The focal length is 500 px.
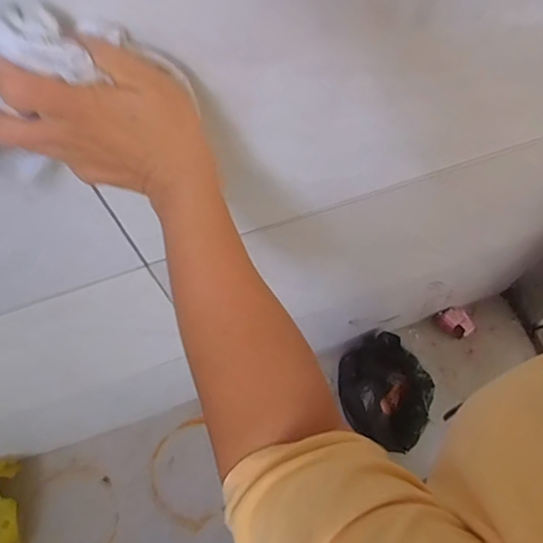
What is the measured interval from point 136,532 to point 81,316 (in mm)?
772

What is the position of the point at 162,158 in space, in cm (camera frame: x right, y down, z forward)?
(-6.8, -7.0, 31.1)

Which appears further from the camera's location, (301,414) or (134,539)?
(134,539)

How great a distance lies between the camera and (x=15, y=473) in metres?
1.205

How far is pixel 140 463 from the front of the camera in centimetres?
133.4

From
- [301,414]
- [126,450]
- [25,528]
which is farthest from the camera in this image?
[126,450]

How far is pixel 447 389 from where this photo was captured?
1307mm

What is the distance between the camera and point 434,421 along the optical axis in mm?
1262

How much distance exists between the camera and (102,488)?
4.102ft

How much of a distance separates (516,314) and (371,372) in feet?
1.406

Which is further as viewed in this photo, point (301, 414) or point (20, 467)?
point (20, 467)

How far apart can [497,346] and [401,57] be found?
110.1 cm

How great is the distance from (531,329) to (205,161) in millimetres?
1268

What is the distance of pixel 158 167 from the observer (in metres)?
0.313

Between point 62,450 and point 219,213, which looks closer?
point 219,213

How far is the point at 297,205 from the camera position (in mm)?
603

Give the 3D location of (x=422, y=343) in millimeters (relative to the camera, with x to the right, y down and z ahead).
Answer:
(406, 192, 1344)

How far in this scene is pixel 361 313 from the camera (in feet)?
3.745

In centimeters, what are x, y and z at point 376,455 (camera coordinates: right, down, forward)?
(5.6, 9.9, 26.9)

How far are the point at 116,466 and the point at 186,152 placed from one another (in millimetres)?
1185

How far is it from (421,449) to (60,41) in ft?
3.838

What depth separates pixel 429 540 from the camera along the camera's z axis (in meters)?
0.204

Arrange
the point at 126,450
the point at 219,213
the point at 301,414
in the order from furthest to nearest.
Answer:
the point at 126,450, the point at 219,213, the point at 301,414
